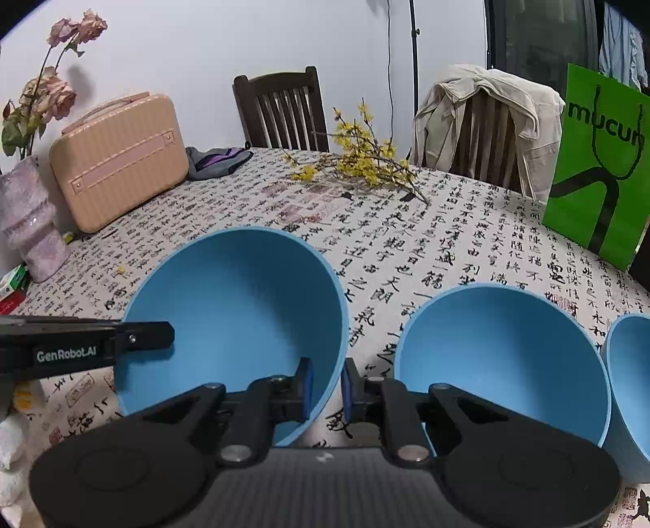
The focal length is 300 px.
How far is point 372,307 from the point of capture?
11.78 inches

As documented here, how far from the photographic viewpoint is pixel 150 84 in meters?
0.584

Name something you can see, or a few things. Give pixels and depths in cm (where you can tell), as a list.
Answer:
- green paper bag (597, 163)
- pink case (118, 159): 48.6 cm
- beige jacket (542, 122): 71.7 cm
- pale vase (29, 219)

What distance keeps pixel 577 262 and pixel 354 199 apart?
0.372 meters

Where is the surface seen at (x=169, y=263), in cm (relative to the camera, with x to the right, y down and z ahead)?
(-10.4, -1.9, 18.1)

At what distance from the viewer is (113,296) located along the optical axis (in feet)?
1.156

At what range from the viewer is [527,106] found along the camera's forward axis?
28.37 inches

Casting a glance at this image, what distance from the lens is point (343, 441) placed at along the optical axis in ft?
0.663

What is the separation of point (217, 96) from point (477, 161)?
38.96 inches

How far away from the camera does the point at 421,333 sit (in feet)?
0.634

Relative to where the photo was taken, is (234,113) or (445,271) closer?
(445,271)

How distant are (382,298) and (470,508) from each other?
0.274 m

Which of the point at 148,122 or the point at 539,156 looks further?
the point at 539,156

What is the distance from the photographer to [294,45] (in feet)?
2.978

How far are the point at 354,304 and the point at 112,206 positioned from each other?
577 mm

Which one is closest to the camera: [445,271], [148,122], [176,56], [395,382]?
[395,382]

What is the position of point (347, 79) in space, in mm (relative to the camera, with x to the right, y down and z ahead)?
(111, -1074, 1245)

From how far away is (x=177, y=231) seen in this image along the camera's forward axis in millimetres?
465
